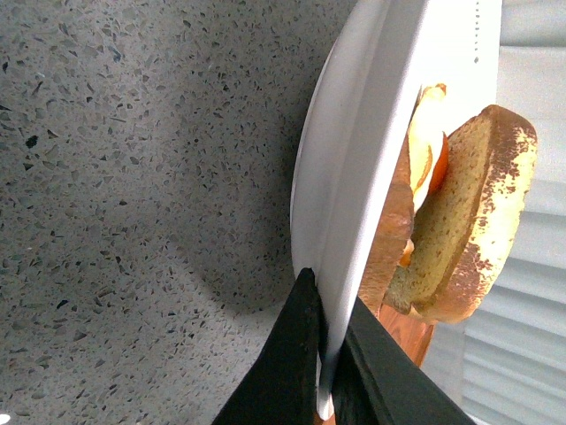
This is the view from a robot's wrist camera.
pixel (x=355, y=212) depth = 6.8 centimeters
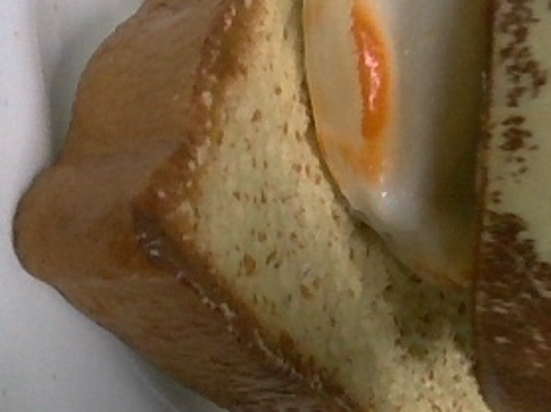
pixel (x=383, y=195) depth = 9.6 centimeters
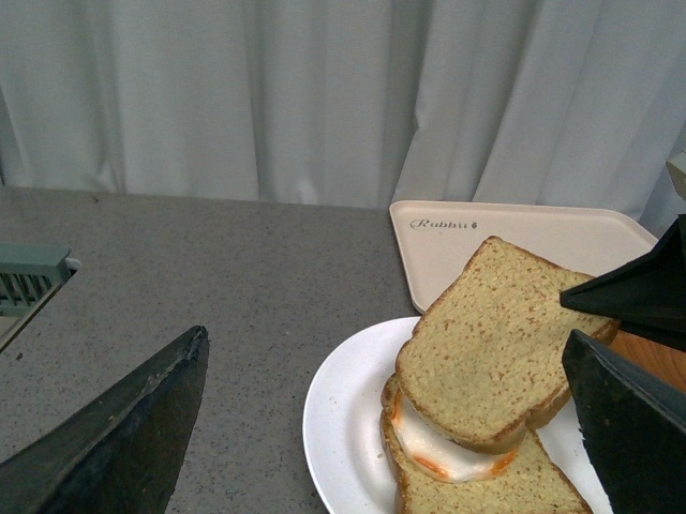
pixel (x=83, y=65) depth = 55.3 centimeters
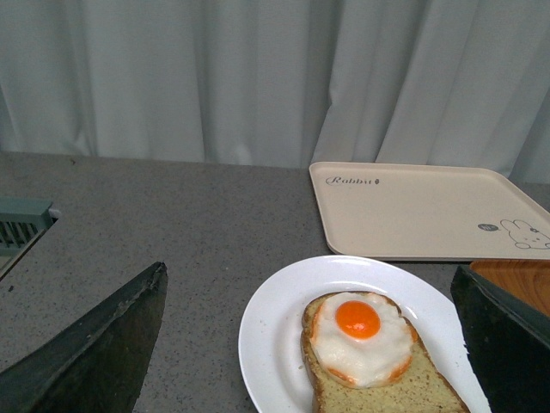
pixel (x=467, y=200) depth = 60.3 centimeters
